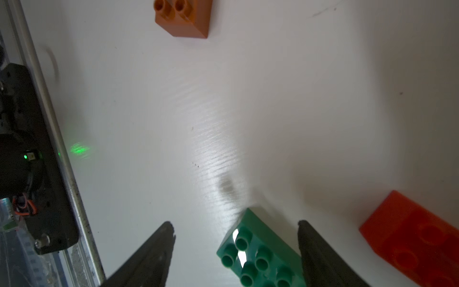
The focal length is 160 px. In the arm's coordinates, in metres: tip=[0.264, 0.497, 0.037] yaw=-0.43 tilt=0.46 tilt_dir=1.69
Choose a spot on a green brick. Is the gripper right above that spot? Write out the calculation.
Green brick: pixel (258, 250)
Where the gripper would land: (237, 221)
Gap right in the picture ≈ 0.015 m
Gap up in the picture ≈ -0.015 m
Picture right, in the arm's axes = (cos(yaw), sin(yaw)) = (cos(-0.43), sin(-0.43)) = (0.909, -0.417)
Picture up, in the arm's axes = (-sin(yaw), cos(yaw)) = (0.417, 0.909)
Move = gap right · picture right + gap up · picture up = 0.015 · (0.909, -0.417) + (-0.015) · (0.417, 0.909) = (0.007, -0.020) m
Goal = tip + move = (0.264, 0.497) + (0.007, -0.020) = (0.271, 0.477) m
Length of the move = √(0.007² + (-0.020)²) = 0.021 m
Lined up (within 0.02 m)? 0.021 ≥ 0.02, so no
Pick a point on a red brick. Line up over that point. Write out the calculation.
Red brick: pixel (409, 236)
Where the gripper would land: (237, 221)
Gap right in the picture ≈ 0.089 m
Gap up in the picture ≈ 0.008 m, ignoring height (the point only appears below the landing spot because of the viewpoint)
Picture right, in the arm's axes = (cos(yaw), sin(yaw)) = (cos(-0.43), sin(-0.43)) = (0.909, -0.417)
Picture up, in the arm's axes = (-sin(yaw), cos(yaw)) = (0.417, 0.909)
Move = gap right · picture right + gap up · picture up = 0.089 · (0.909, -0.417) + 0.008 · (0.417, 0.909) = (0.084, -0.030) m
Goal = tip + move = (0.264, 0.497) + (0.084, -0.030) = (0.348, 0.467) m
Length of the move = √(0.084² + (-0.030)²) = 0.089 m
Lined up before the move (within 0.02 m)? 0.089 ≥ 0.02, so no
